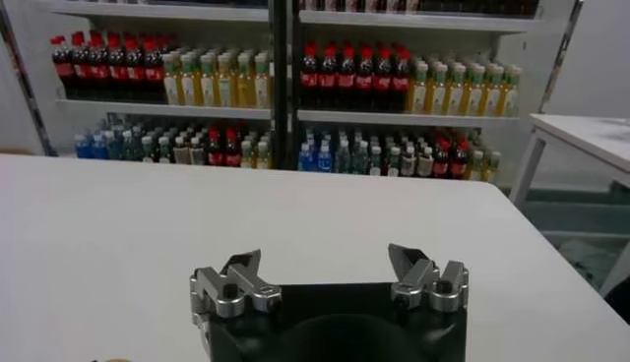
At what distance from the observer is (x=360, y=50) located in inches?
49.81

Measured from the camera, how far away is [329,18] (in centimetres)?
115.7

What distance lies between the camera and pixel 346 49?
49.32 inches

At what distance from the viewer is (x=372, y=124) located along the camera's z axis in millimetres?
1562

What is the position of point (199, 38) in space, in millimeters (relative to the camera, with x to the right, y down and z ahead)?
(-545, -679, 1486)

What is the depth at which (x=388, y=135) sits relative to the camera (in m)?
1.544

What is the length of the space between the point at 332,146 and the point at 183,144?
0.644 m

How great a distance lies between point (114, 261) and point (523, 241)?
56.9 centimetres

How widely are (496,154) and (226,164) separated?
115.8 centimetres

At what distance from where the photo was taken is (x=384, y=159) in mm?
1414

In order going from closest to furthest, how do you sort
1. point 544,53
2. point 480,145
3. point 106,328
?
1. point 106,328
2. point 544,53
3. point 480,145

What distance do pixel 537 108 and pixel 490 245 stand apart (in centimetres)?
101.9

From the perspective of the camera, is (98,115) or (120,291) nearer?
(120,291)

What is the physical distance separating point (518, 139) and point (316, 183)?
1.159 metres

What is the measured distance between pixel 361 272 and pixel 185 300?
0.211 m

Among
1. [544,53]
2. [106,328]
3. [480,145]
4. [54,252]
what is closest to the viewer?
[106,328]

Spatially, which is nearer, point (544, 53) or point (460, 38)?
point (544, 53)

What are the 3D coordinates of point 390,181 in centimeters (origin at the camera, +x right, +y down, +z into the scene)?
(14.1, -0.9, 62.9)

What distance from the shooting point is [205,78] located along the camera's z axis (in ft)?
4.192

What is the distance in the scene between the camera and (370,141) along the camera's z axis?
1480mm

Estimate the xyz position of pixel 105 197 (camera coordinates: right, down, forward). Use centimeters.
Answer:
(-35.5, 1.9, 54.0)

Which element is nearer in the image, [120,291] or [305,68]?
[120,291]

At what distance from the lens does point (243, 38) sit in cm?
148.6
